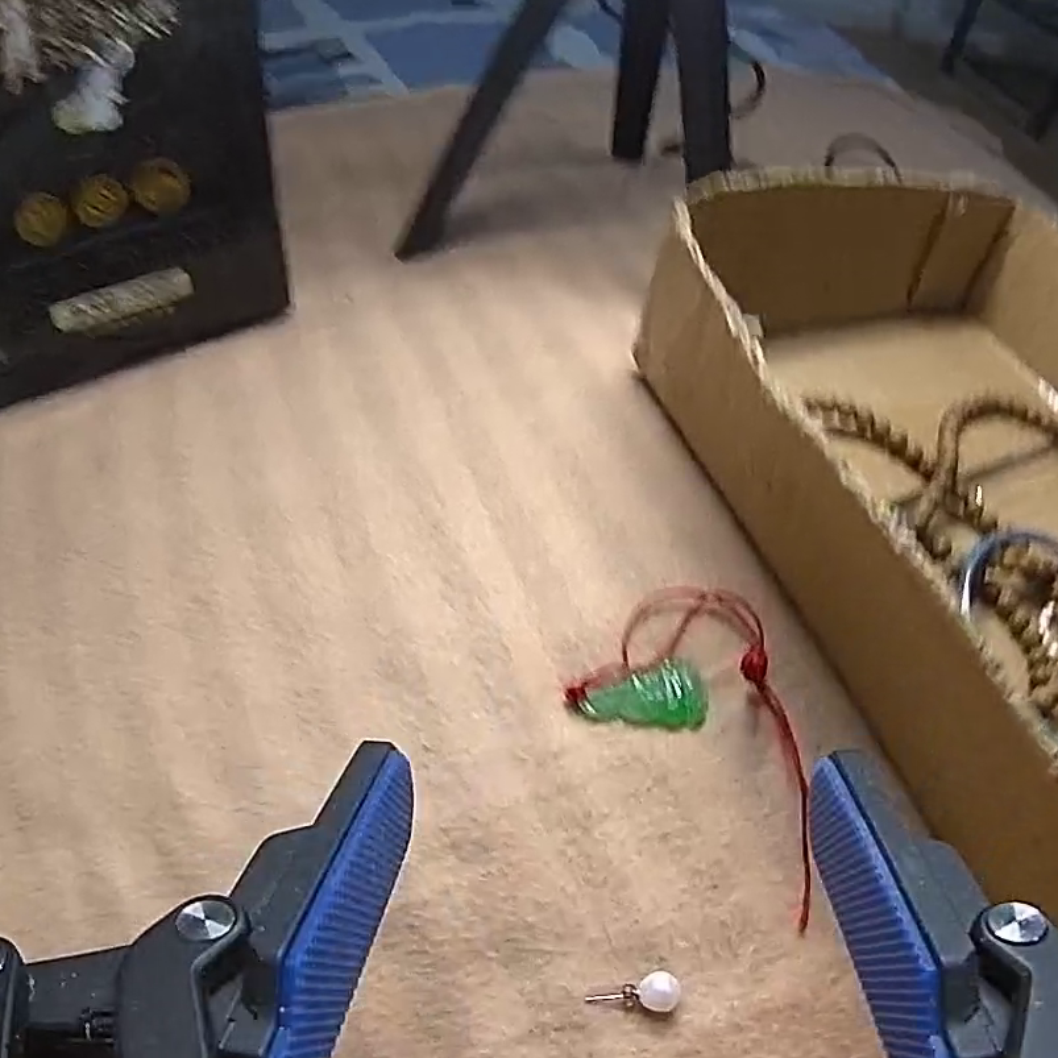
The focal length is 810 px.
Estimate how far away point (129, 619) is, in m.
0.18
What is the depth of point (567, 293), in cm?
28.3
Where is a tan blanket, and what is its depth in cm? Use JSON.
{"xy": [25, 671], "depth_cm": 16.9}
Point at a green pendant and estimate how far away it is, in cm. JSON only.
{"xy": [663, 696], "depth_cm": 19.6}
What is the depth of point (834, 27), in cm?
163.6
